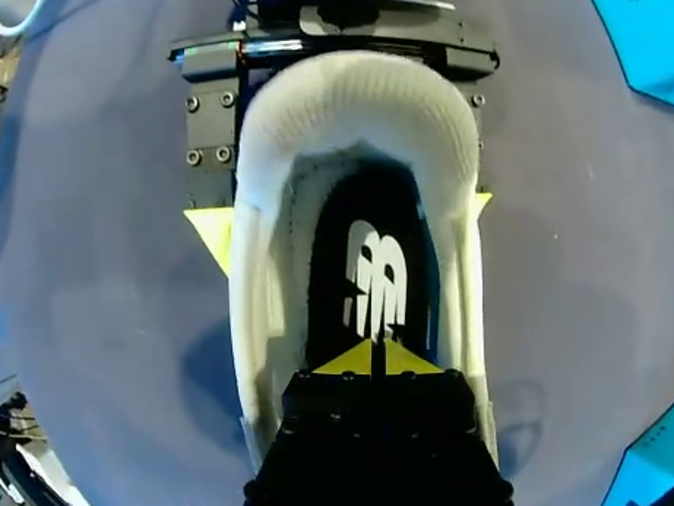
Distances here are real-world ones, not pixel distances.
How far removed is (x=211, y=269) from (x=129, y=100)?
0.422ft

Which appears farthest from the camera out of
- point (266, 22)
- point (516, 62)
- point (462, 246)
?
point (516, 62)

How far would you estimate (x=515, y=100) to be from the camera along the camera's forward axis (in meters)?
0.157

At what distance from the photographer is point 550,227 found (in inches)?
6.40

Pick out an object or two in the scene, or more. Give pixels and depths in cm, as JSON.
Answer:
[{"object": "black insole", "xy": [372, 256], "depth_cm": 11.8}]

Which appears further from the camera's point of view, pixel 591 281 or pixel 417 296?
pixel 591 281

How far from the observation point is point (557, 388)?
17.0cm

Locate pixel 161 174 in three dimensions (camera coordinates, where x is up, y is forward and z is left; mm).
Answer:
(43, 156, 105)

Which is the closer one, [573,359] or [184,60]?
[184,60]

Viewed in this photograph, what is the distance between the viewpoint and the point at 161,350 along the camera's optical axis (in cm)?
16.2

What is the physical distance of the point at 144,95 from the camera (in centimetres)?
15.2

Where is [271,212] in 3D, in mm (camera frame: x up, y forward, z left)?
(9, 70, 15)

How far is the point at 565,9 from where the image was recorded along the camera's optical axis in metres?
0.151

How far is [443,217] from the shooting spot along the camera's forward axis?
0.211 feet

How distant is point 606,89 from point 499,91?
0.417 feet

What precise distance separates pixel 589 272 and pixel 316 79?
8.92 inches

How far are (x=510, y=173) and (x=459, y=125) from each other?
0.147 meters

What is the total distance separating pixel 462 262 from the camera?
7.1 cm
